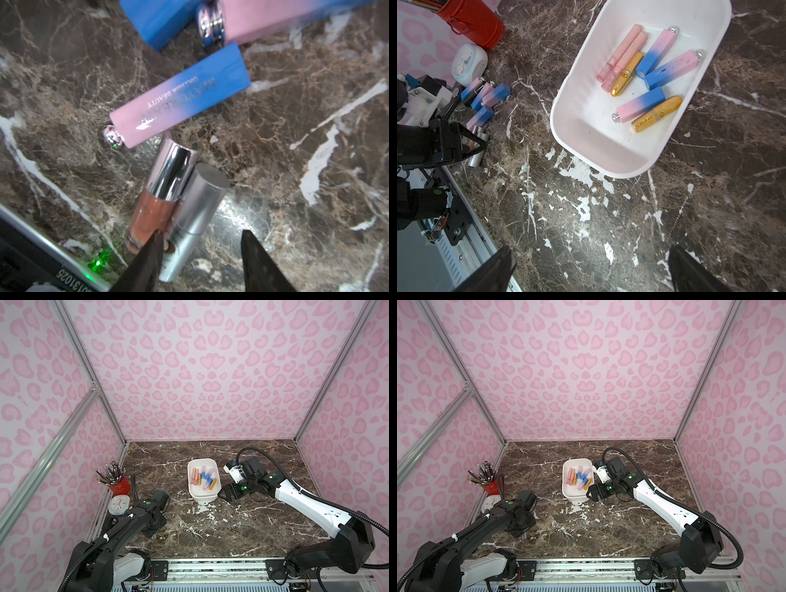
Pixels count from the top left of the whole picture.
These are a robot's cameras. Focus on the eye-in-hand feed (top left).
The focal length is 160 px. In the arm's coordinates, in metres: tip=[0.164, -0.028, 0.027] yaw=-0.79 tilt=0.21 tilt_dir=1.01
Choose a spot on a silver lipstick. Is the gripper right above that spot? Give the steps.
Silver lipstick: pixel (198, 199)
Spot straight below the gripper: (202, 236)
Offset right in the image: about -0.002 m
Offset up in the image: about 0.024 m
Image right, in the arm's axes = (cos(yaw), sin(yaw)) = (cos(-0.79), sin(-0.79)) = (0.704, -0.710)
Image up, in the arm's axes = (-sin(yaw), cos(yaw)) = (0.710, 0.704)
Move = offset right * image right + offset up * image up = -0.002 * (0.704, -0.710) + 0.024 * (0.710, 0.704) = (0.016, 0.018) m
Target = tip + move = (0.164, -0.028) + (0.016, 0.018) = (0.180, -0.010) m
Length of the move = sqrt(0.016^2 + 0.018^2) = 0.024 m
Lined up (within 0.02 m)? 0.024 >= 0.02, so no
